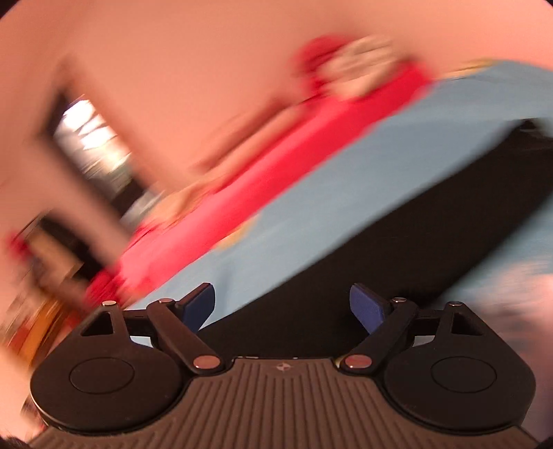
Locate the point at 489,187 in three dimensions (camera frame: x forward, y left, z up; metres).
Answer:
(0.166, -0.178, 0.032)

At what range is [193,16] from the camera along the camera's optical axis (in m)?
1.087

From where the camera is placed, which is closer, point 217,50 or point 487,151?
point 487,151

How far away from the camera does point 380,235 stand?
229mm

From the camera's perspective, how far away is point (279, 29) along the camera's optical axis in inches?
45.43

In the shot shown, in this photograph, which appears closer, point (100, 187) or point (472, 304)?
point (472, 304)

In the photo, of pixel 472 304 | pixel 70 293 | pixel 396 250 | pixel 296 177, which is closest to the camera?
pixel 472 304

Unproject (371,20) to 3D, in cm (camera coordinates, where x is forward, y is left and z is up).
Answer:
(79.2, -38.0, 86.3)

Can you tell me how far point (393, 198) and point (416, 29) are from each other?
743mm

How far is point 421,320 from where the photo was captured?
7.8 cm

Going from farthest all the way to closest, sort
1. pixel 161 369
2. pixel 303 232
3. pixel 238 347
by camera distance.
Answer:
pixel 303 232 > pixel 238 347 > pixel 161 369

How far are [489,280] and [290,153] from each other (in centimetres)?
80.5

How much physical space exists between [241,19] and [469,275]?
1.587m

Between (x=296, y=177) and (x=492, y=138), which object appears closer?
(x=492, y=138)

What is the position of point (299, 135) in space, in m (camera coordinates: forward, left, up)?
(0.900, -0.065, 0.322)

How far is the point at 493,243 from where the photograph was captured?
0.138m

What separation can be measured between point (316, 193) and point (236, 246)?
173 millimetres

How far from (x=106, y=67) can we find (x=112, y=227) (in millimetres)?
1445

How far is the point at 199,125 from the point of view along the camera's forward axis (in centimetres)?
147.6

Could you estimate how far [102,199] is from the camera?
201.5 cm

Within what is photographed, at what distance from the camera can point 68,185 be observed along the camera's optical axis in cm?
179.0

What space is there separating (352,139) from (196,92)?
1.061 meters

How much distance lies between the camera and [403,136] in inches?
12.80
